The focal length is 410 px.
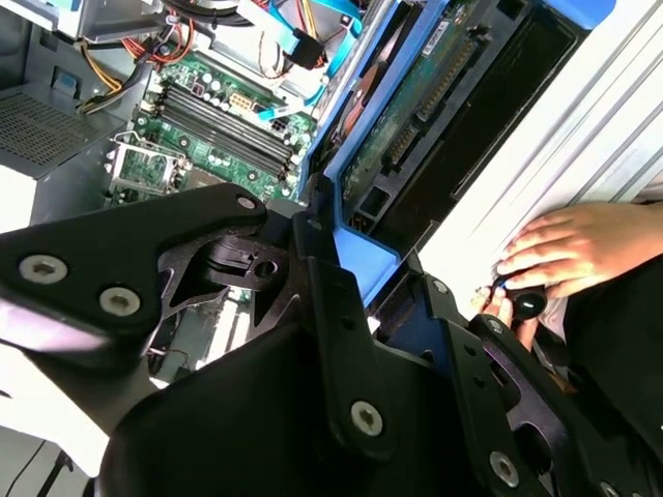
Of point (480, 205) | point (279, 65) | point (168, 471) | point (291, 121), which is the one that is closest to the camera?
point (168, 471)

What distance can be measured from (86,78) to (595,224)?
0.541m

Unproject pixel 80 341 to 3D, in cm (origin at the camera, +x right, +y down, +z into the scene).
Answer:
(-3.8, 1.4, 6.1)

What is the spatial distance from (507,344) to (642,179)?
45.9cm

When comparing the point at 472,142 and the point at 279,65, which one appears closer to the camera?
the point at 472,142

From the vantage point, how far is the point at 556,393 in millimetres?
102

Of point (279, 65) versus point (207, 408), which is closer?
point (207, 408)

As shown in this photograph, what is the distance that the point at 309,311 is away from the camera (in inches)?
3.37

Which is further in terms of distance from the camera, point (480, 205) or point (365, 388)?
point (480, 205)

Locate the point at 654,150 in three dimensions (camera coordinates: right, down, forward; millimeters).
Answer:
(346, -102, 433)

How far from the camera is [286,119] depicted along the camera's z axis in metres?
0.398

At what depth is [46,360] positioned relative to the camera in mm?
63

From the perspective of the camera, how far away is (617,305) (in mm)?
556

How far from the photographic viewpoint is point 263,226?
111 mm

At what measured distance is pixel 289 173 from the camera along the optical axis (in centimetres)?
41.9

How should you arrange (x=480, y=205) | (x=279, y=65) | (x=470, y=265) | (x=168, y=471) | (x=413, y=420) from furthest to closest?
(x=470, y=265) → (x=480, y=205) → (x=279, y=65) → (x=413, y=420) → (x=168, y=471)

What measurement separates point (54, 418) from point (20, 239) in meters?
0.030

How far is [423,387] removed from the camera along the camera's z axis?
0.284 ft

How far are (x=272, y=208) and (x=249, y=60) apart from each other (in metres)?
0.311

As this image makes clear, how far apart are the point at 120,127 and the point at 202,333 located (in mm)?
226

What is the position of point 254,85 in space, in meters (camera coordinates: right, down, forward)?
(-0.072, -0.153, 0.387)

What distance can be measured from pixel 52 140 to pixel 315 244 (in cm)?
32.0

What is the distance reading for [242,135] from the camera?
0.401m
